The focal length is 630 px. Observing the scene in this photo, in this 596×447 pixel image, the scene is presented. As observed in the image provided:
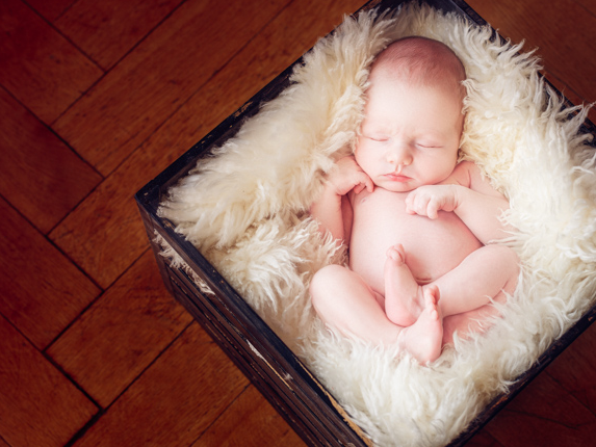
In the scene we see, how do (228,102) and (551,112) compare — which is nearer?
(551,112)

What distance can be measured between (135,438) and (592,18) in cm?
104

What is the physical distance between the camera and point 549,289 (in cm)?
73

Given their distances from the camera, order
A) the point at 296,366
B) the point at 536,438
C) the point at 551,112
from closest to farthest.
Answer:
1. the point at 296,366
2. the point at 551,112
3. the point at 536,438

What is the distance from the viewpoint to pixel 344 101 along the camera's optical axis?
2.63ft

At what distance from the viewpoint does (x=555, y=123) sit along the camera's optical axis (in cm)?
76

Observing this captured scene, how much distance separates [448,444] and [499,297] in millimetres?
205

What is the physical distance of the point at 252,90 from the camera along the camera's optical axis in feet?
3.58

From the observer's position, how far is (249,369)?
873 mm

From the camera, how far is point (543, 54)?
43.5 inches

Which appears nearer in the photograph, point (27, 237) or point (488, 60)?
point (488, 60)

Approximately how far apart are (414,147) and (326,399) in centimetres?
33

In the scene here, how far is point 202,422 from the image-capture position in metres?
0.94

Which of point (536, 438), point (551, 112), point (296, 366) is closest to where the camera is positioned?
point (296, 366)

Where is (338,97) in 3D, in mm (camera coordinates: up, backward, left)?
(161, -810, -52)

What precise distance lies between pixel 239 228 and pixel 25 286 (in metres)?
0.44

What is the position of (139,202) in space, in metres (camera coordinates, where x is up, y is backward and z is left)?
(0.02, -0.70, 0.17)

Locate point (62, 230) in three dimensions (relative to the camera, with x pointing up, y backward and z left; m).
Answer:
(-0.01, -1.02, 0.38)

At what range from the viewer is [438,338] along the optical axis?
2.29 feet

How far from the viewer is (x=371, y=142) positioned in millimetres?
802

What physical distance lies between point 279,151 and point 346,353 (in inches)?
10.1

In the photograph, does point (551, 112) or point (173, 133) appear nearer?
point (551, 112)

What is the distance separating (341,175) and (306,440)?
385mm
